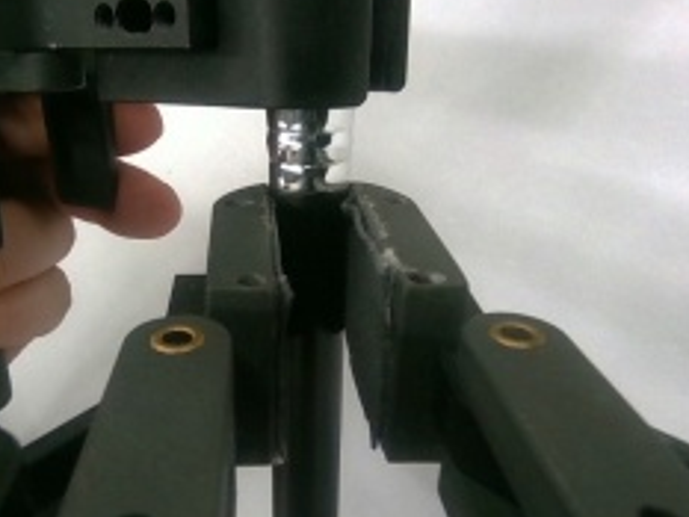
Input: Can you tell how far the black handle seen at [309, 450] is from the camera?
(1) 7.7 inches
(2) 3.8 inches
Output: 2
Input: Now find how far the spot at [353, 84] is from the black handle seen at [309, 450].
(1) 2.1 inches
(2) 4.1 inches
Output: 1
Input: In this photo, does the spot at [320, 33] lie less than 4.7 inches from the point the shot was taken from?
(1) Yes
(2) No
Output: 1
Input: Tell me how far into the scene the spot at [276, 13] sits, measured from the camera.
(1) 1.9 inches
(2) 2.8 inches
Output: 2
